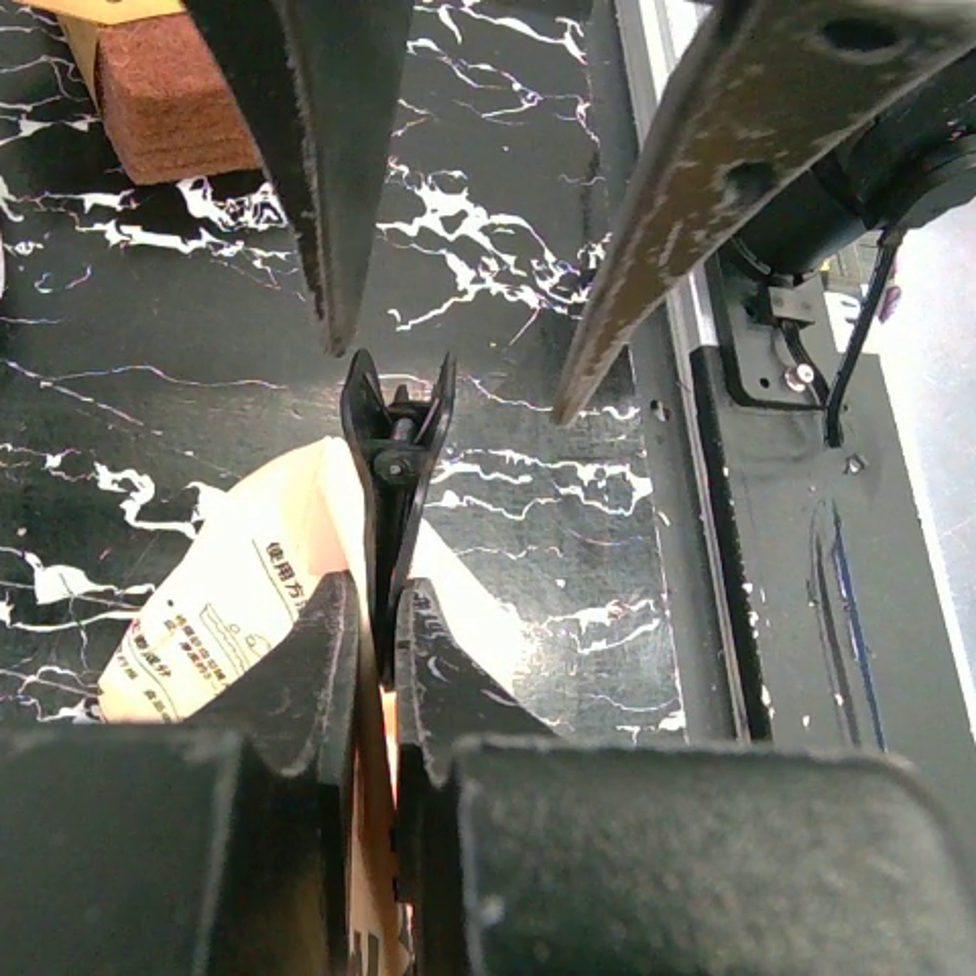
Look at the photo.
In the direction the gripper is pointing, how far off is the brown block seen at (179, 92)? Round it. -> The brown block seen at (179, 92): 21 centimeters.
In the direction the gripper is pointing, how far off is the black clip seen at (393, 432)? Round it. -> The black clip seen at (393, 432): 4 centimeters.
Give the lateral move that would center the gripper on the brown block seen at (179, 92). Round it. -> From here, 7 centimeters to the left.
